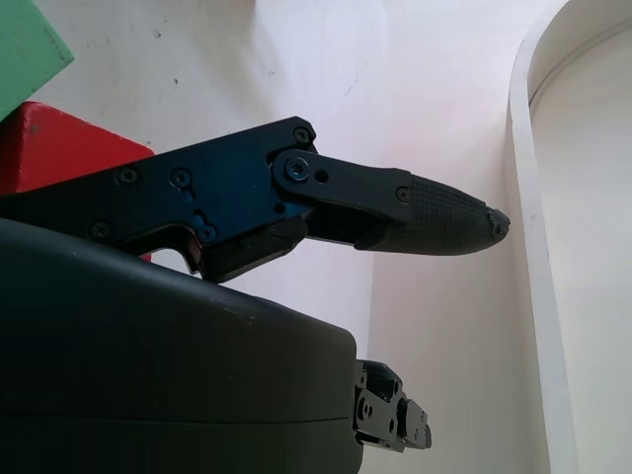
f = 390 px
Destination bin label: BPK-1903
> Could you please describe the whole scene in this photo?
A black robotic gripper with a textured fingertip reaches over a pale, slightly marked surface. Part of a red object and part of a green object are visible at the upper left. A white, curved rim or wall runs along the right side.
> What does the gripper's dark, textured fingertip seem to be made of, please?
Rubber or plastic
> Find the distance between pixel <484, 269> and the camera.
About 82.5 cm
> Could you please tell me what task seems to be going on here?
Possibly handling colored blocks
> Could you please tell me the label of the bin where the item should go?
BPK-1903
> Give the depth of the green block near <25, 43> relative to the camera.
About 10.3 cm
